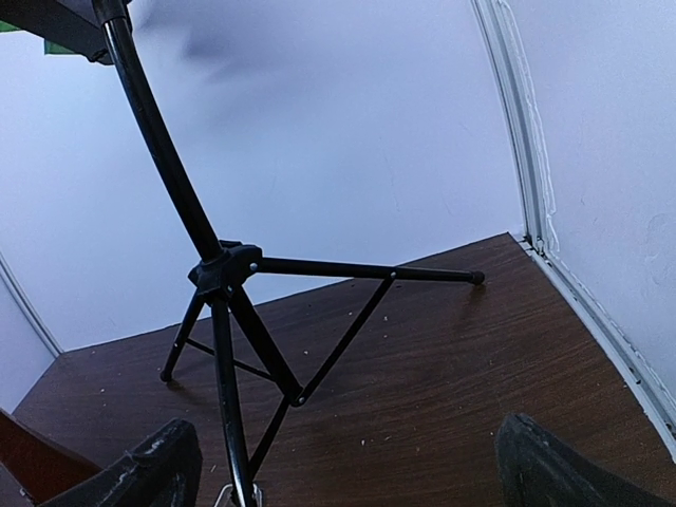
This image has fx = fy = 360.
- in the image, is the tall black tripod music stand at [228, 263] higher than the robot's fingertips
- Yes.
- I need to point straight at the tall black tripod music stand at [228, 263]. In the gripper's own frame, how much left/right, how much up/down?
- The gripper should go 89 mm left and 26 mm down.
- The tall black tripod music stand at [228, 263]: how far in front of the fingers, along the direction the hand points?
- Approx. 176 mm.
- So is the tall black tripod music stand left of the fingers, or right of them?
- Left, as far as I can tell.
